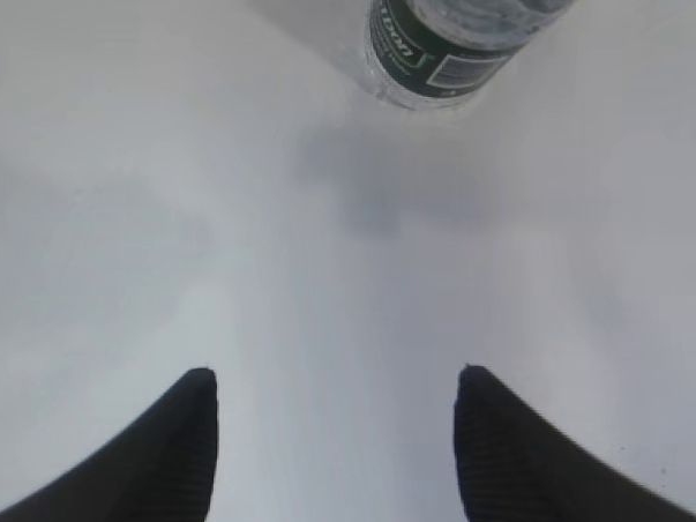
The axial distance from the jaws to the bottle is 0.096 meters.
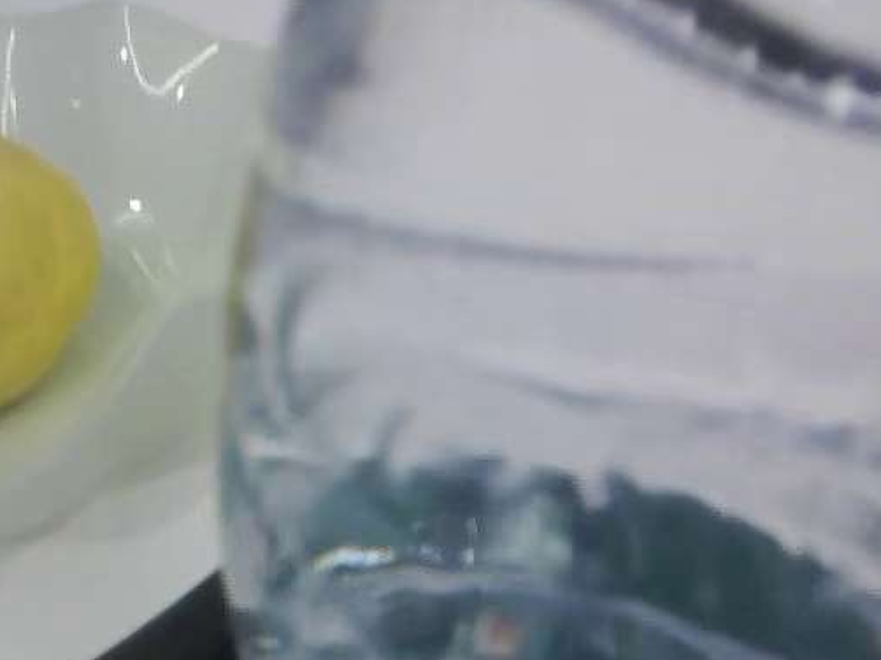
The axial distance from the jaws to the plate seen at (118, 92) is 0.190 meters.
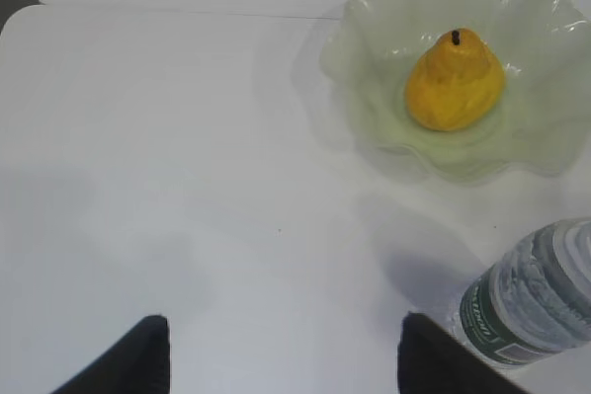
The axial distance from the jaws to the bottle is 0.108 meters.
